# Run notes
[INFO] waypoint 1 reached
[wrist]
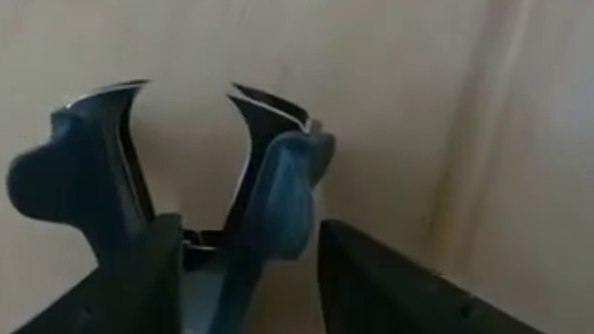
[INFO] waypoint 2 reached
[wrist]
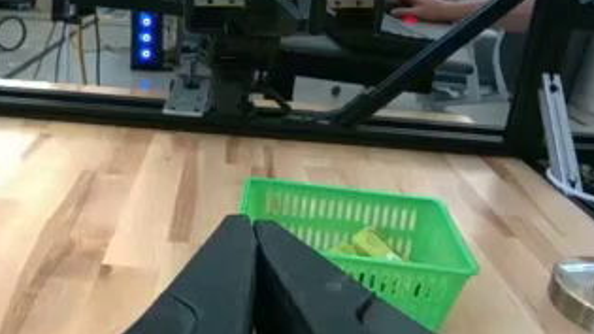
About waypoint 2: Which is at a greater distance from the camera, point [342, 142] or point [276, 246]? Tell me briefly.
point [342, 142]
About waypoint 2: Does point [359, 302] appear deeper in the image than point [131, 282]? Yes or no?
No.
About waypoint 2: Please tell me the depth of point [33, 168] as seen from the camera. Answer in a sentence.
Point [33, 168] sits about 57.3cm away.
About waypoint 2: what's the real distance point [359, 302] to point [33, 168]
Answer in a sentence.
The distance is about 56.5cm.
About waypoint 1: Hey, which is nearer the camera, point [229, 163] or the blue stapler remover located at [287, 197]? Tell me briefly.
the blue stapler remover located at [287, 197]
